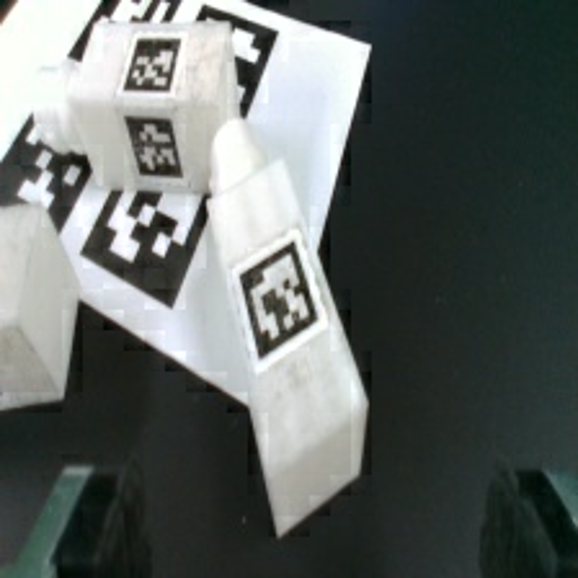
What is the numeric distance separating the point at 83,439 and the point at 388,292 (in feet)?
0.392

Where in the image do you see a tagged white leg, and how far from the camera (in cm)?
[279, 323], 12.6 cm

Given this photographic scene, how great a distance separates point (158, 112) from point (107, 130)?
0.082ft

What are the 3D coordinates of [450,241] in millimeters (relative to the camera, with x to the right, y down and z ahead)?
(66, -10, 171)

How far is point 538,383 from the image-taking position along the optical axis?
14.7cm

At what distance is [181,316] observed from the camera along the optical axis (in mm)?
165

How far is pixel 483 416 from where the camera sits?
144mm

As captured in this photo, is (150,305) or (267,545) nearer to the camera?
(267,545)

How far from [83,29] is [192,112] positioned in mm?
114

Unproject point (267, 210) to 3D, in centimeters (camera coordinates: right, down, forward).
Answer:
(-0.9, -1.5, 14.2)

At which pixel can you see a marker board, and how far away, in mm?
(323, 117), 200 mm

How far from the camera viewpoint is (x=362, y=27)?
0.222m

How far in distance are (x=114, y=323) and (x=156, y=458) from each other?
0.132 ft

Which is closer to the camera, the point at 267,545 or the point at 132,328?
the point at 267,545

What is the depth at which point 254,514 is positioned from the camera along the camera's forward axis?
0.449 feet

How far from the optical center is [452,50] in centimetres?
21.1

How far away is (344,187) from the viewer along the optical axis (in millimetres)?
184

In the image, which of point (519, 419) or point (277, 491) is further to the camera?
point (519, 419)

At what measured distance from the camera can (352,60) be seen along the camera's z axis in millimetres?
213
